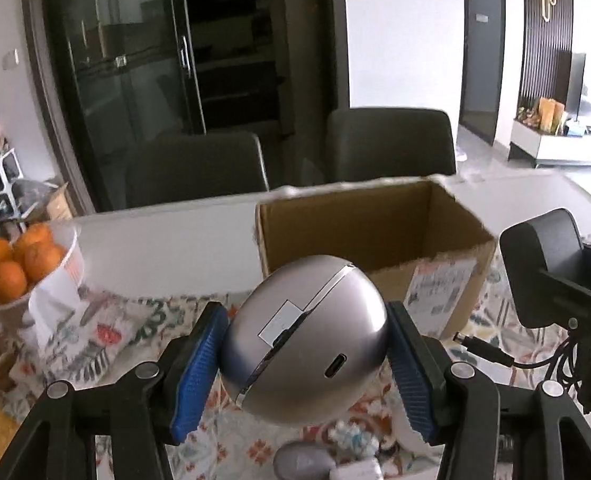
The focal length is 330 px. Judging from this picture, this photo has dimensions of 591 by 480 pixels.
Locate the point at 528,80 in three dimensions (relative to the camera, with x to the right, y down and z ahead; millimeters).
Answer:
(2010, -1358, 2017)

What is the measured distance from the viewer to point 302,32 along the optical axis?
1377 mm

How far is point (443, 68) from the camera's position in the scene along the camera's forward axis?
132.4 centimetres

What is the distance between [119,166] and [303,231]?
1631 mm

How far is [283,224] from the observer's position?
1.304 ft

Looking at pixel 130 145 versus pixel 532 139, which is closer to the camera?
pixel 130 145

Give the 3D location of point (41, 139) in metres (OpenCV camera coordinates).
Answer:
(-1.406, -0.532, 1.325)

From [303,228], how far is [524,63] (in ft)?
9.312

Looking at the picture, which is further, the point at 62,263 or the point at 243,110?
the point at 243,110

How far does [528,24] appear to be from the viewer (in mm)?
1703

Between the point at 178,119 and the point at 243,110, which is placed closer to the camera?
the point at 178,119

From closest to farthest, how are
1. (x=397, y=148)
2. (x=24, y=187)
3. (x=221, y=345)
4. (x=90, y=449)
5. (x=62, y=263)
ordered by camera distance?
(x=90, y=449)
(x=221, y=345)
(x=62, y=263)
(x=397, y=148)
(x=24, y=187)

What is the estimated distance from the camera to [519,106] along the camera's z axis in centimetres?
217.2

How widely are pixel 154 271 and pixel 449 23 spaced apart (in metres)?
1.609

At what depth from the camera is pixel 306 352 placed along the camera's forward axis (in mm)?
95

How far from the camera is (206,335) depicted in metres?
0.096

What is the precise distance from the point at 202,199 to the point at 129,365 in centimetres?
46.3

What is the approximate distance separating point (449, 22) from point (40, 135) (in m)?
2.205

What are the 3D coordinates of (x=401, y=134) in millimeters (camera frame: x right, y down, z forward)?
(300, -298, 852)

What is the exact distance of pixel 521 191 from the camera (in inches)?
25.37

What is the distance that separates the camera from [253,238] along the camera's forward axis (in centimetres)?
59.0

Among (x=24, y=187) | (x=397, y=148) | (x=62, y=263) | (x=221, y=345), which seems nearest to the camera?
(x=221, y=345)

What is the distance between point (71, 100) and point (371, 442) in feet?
6.260
